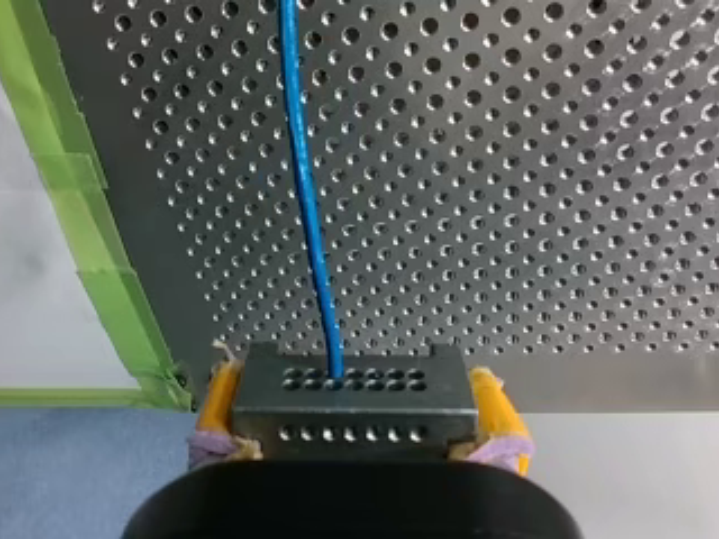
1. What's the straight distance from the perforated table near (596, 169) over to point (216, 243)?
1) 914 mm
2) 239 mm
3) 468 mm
2) 239 mm
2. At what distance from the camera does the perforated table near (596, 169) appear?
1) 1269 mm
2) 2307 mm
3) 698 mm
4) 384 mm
4) 384 mm
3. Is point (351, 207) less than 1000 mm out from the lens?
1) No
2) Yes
2) Yes
